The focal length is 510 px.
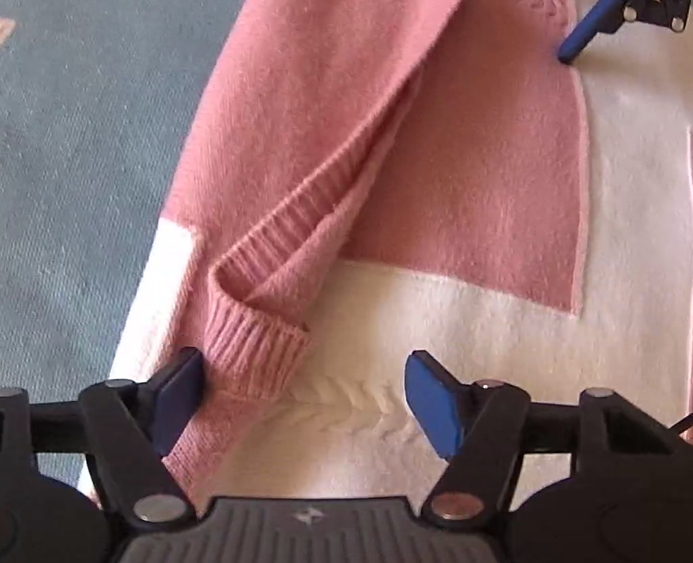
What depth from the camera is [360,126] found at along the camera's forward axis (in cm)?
16.9

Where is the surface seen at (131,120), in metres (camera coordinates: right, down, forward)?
(-0.077, -0.058, 0.164)

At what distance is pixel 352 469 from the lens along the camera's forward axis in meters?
0.168

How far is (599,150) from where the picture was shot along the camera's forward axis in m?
0.224

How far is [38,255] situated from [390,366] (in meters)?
0.128

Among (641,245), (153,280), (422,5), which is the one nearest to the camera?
(153,280)

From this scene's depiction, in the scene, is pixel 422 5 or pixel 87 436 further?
pixel 422 5

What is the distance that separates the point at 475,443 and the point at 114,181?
142 millimetres

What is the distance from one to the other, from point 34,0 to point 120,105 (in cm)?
7.0

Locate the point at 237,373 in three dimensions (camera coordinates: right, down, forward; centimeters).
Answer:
(-3.2, 2.8, 14.8)

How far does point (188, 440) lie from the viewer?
143 millimetres

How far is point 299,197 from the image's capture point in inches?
6.16

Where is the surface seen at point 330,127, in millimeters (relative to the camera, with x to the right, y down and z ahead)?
(-5, -53, 170)

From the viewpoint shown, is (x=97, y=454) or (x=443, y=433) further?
(x=443, y=433)

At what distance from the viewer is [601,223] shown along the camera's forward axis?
21.6 cm

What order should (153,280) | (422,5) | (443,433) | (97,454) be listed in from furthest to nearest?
(422,5) > (153,280) > (443,433) > (97,454)

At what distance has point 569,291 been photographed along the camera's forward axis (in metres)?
0.203

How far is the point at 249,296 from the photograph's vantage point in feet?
0.497

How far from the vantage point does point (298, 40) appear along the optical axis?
0.168m

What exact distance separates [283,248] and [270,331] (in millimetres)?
26

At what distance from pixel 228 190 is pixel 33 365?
88 millimetres

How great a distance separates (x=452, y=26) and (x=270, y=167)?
11.8cm
